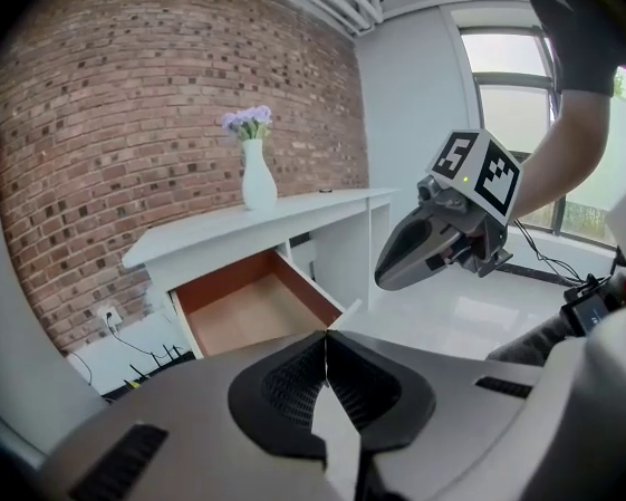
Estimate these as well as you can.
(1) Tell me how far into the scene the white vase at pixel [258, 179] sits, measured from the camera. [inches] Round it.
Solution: 19 inches
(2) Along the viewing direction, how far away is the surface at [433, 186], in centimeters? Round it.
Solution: 16 centimeters
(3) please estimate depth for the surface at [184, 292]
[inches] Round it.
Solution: 15 inches
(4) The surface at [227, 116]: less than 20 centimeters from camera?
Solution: Nope
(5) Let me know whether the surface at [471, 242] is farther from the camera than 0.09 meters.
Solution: Yep
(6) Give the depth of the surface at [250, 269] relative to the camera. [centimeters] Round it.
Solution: 50 centimeters
